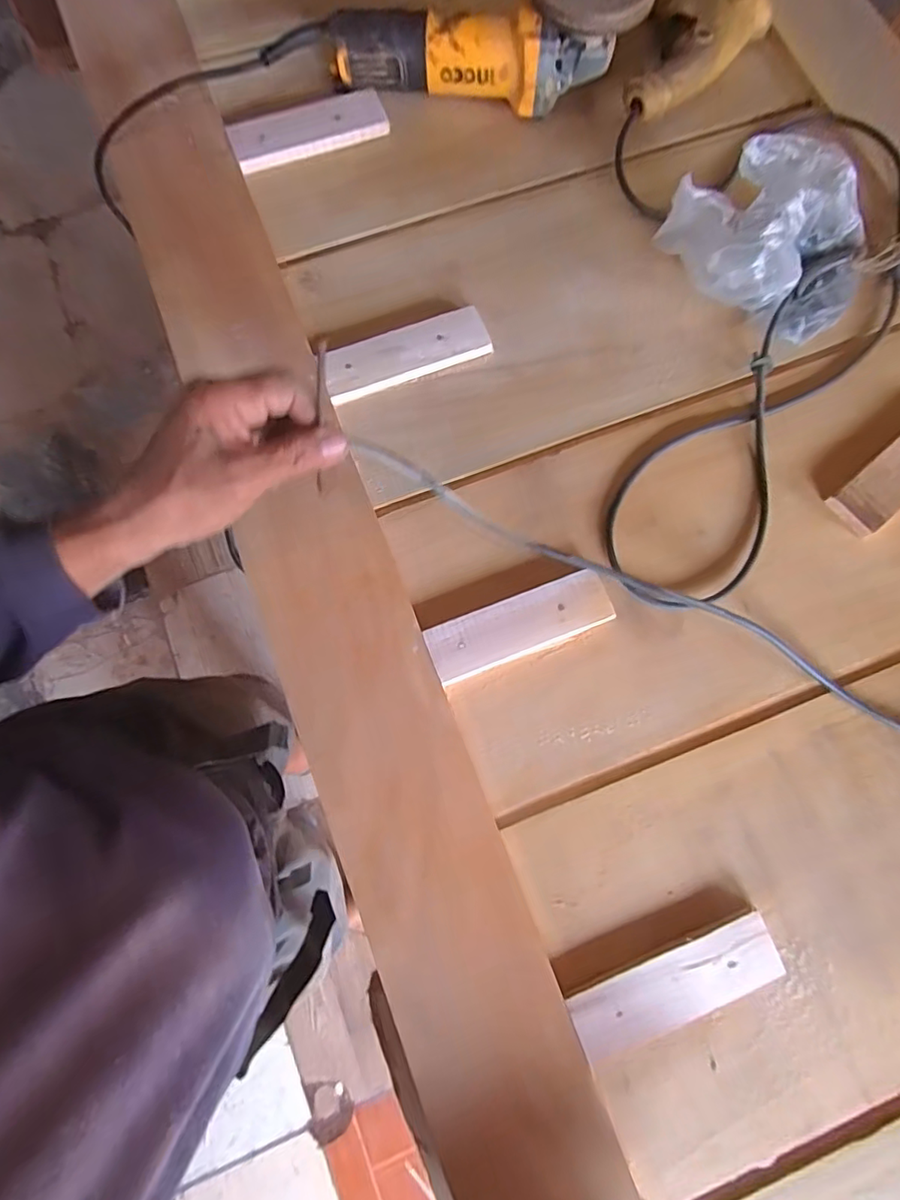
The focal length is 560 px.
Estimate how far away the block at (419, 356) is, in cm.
50.1
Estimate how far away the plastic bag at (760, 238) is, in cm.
48.5
